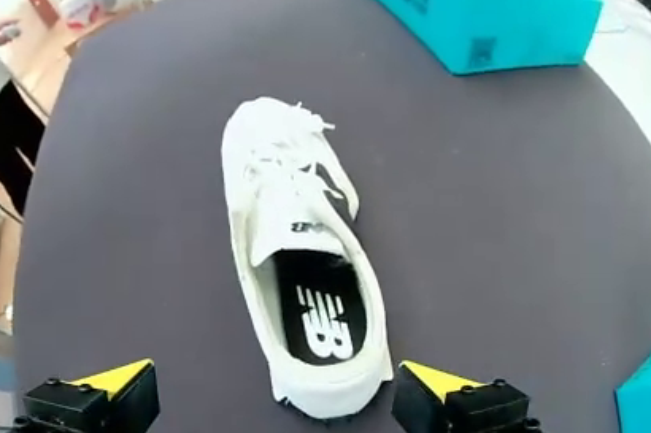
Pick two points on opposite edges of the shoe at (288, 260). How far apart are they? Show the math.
True size ≈ 7.6 cm
Edge pixels: (239, 272), (359, 243)
Size in pixels = √((359 − 239)² + (272 − 243)²) = 123 px
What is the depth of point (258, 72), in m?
0.411
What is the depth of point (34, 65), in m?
2.618
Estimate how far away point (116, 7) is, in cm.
138.9
